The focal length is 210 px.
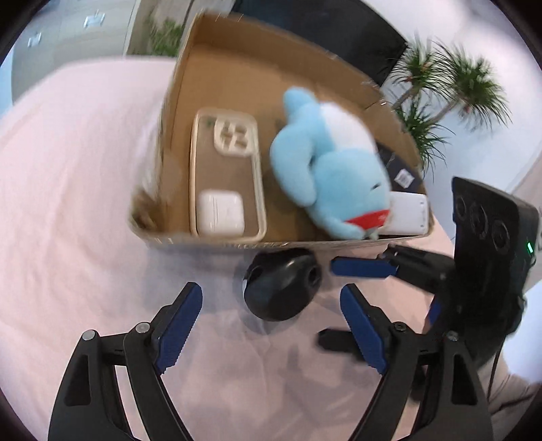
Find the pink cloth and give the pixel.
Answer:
[68,203]

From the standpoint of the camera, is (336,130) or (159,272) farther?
(336,130)

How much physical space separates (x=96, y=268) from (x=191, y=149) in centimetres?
14.4

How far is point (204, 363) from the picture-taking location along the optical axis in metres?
0.126

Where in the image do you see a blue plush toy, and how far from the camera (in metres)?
[332,169], 0.185 metres

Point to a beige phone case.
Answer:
(225, 169)

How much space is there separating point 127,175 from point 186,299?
17.5 centimetres

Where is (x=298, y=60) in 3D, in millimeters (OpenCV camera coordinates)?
(54, -300, 291)

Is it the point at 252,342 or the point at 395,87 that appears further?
the point at 395,87

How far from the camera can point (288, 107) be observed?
22.4cm

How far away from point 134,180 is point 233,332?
18.4 cm

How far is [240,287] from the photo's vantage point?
0.176m

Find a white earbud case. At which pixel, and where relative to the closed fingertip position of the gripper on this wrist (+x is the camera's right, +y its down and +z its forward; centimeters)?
(220, 211), offset (-4.1, -4.5, 4.1)

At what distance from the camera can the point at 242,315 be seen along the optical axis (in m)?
0.161

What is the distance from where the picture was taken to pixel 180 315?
87 millimetres

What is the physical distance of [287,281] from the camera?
0.451 feet

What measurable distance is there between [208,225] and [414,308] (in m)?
0.320

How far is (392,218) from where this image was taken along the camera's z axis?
0.257m

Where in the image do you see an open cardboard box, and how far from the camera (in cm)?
(216, 84), 22.6 cm

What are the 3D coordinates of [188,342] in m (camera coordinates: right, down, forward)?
(-0.061, 0.090, 0.131)

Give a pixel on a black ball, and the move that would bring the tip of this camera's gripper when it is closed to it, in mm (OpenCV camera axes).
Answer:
[280,288], offset (8, 9, 5)

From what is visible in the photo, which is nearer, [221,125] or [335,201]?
[335,201]

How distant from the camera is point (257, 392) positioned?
125mm
